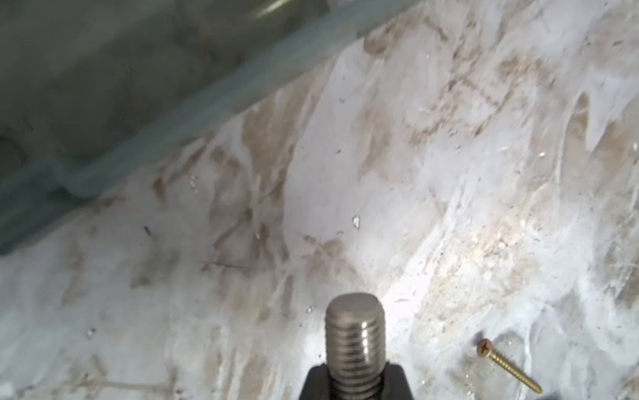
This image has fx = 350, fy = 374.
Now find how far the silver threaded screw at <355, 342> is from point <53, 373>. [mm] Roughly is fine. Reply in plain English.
In the real scene, point <53, 373> and the silver threaded screw at <355, 342> are separated by 122 mm, point to point.
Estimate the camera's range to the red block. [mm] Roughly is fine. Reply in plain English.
I can't find the red block in this picture.
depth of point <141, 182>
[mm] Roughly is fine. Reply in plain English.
Point <141, 182> lies at roughly 131 mm from the camera.
